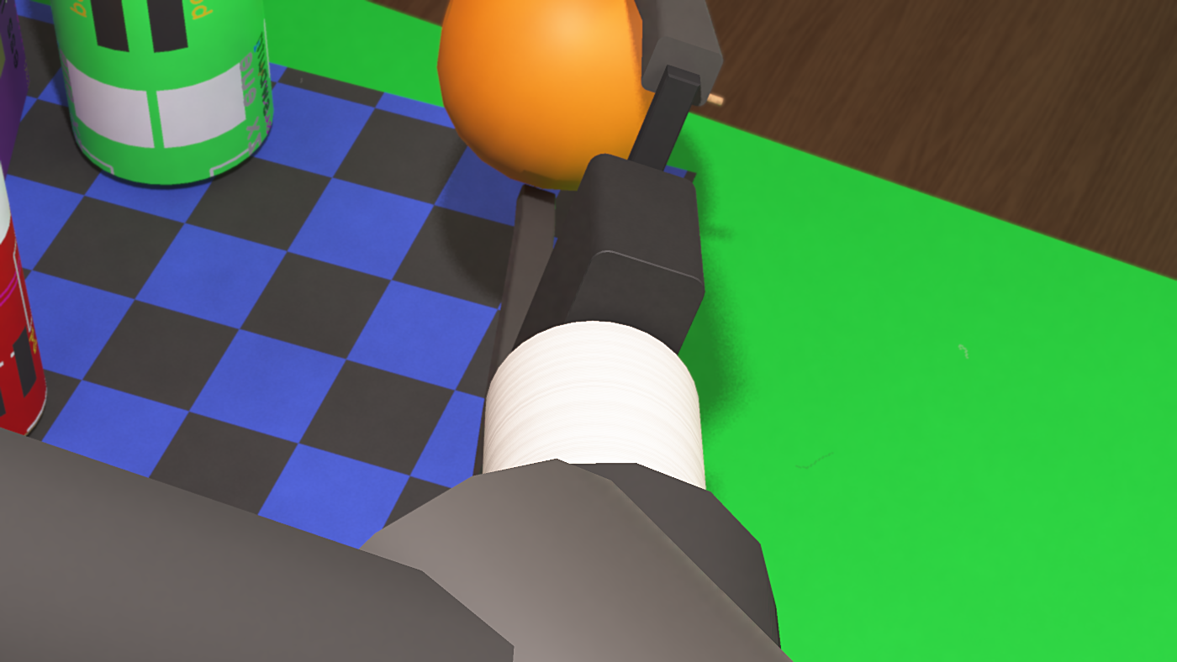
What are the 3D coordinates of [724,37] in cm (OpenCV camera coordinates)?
(10.5, -22.7, 204.5)

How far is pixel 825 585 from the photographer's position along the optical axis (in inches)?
31.83

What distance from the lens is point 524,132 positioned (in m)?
0.742

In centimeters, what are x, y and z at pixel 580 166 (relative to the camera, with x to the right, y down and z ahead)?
(-0.2, -4.7, 75.0)

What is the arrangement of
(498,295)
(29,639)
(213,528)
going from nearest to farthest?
(29,639)
(213,528)
(498,295)

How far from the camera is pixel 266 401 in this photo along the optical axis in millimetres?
854

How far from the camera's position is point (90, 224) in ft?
2.977

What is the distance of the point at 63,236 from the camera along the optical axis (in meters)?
0.903

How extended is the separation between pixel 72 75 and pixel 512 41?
0.222 meters

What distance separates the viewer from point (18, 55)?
93.4 centimetres

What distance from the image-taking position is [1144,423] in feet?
2.803

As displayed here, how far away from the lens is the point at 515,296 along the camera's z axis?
0.739 m

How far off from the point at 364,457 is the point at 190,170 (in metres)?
0.136

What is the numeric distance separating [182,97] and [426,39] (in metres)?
0.122

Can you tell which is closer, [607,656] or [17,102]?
[607,656]

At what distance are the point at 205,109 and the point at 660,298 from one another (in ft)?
1.111

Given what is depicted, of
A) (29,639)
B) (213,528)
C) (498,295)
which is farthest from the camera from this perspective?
(498,295)

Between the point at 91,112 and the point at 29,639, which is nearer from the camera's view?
the point at 29,639

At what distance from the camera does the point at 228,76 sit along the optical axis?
35.04 inches

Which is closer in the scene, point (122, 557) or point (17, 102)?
point (122, 557)

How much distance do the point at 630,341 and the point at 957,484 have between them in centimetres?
27.3

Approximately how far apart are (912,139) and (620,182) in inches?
54.21

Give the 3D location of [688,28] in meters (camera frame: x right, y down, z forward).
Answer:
(0.024, -0.072, 0.631)
